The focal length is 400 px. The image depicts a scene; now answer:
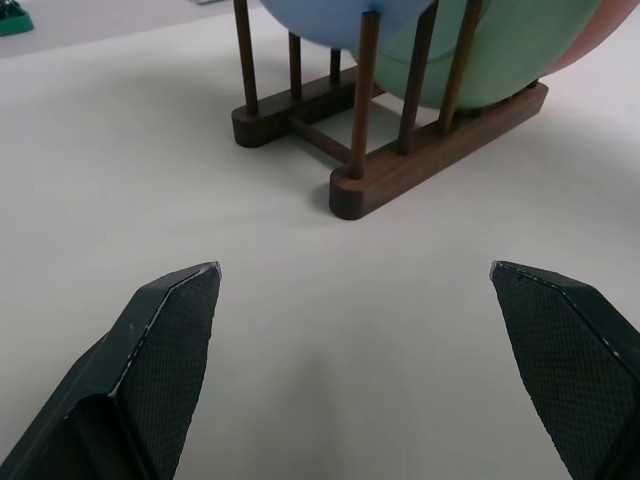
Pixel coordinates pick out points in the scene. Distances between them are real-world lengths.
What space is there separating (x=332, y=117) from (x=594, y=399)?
254 millimetres

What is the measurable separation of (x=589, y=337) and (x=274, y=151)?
0.21m

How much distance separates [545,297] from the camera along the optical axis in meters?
0.08

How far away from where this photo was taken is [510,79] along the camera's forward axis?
21.5 cm

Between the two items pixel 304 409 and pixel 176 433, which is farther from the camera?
pixel 304 409

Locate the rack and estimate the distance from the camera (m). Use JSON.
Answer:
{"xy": [420, 159], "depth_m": 0.220}

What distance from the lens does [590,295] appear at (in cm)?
7.3

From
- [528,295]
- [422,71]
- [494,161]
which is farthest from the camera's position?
[494,161]

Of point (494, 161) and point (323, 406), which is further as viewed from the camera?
point (494, 161)

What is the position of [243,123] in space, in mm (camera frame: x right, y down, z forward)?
(-48, -74, 246)

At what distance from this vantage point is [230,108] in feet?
0.95

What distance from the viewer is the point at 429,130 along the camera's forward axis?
0.24 metres

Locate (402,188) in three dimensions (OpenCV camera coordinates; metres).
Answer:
(0.045, -0.030, 0.219)

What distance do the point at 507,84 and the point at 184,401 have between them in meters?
0.23

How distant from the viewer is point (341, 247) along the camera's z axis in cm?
18.9

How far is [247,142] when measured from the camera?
0.825 feet

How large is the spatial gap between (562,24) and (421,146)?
0.280ft

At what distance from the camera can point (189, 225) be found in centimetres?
19.5
